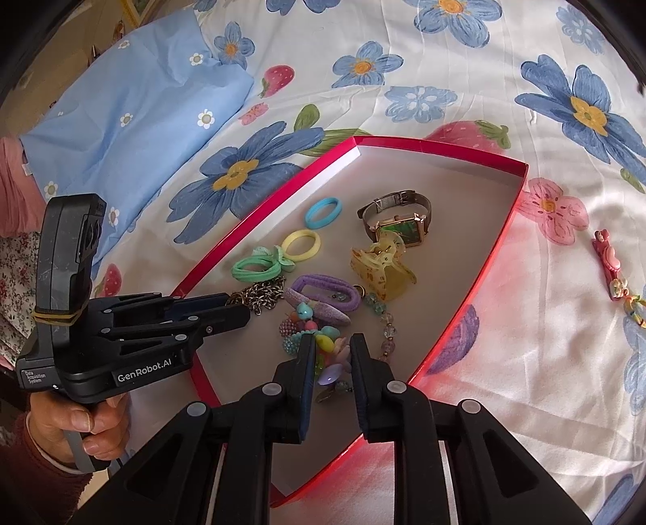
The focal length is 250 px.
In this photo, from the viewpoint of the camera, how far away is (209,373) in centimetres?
16.9

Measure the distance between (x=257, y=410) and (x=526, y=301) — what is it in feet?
0.512

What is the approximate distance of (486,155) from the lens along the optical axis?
0.170m

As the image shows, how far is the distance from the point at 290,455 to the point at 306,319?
8.5cm

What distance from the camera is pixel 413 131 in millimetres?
280

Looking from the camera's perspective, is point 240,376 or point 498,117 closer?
point 240,376

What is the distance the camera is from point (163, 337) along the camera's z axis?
114mm

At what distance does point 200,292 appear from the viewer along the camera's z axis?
0.747 ft

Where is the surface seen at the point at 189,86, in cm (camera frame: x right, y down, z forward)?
(-38.2, -52.6, 45.2)

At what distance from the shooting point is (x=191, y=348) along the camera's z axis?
0.124 meters

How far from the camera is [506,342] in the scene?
0.111m

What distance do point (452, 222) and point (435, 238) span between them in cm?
2.1

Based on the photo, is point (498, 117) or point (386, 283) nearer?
point (386, 283)

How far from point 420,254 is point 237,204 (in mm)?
233

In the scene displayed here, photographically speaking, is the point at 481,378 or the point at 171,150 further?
the point at 171,150

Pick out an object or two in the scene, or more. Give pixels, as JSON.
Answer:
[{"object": "blue pillow", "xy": [120, 120]}, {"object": "colourful beaded bracelet", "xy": [323, 339]}, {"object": "pink clip", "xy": [609, 263]}]

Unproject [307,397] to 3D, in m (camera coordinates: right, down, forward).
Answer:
(-0.007, 0.042, 0.080)

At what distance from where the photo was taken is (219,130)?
489mm
